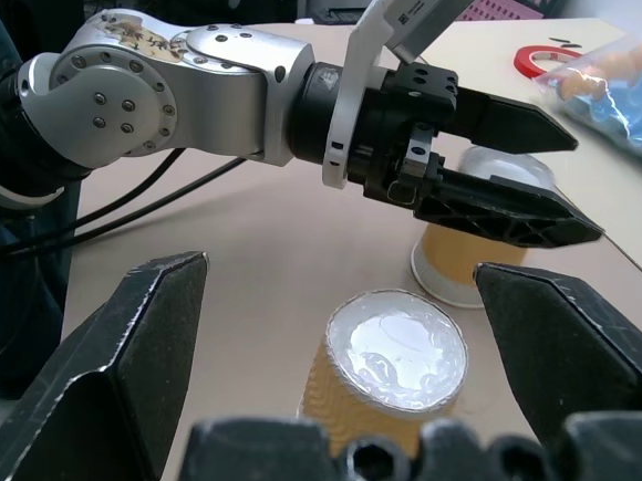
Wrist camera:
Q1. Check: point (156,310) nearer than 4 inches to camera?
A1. yes

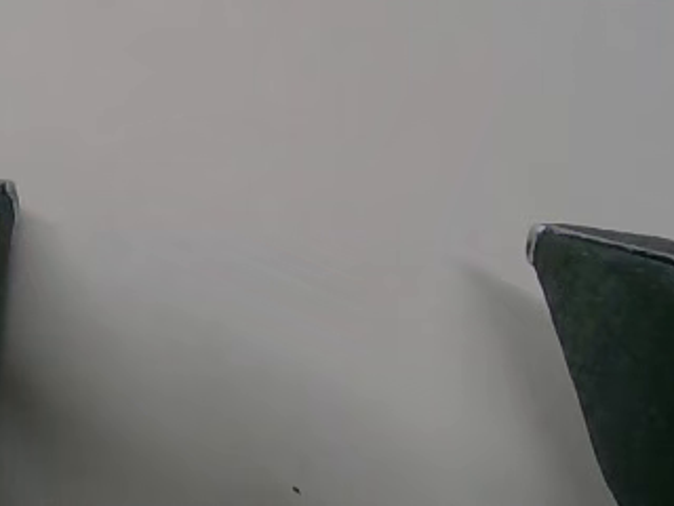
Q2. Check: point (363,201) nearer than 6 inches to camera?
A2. yes

